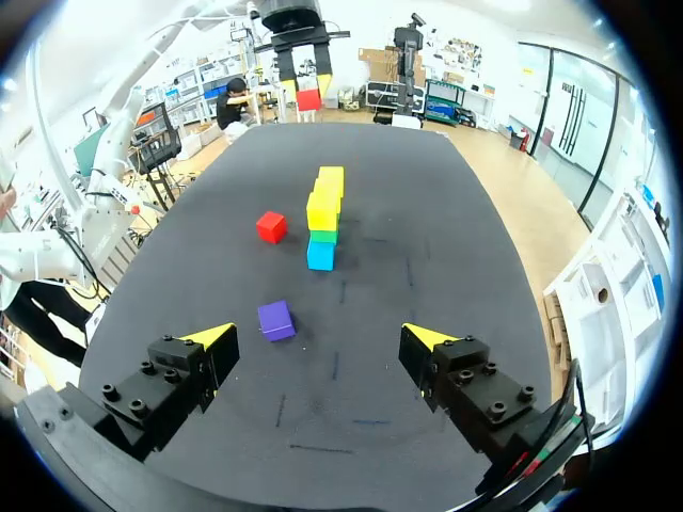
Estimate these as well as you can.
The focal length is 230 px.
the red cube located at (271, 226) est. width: 0.041m
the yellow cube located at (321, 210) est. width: 0.031m
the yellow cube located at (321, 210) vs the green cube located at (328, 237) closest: The yellow cube
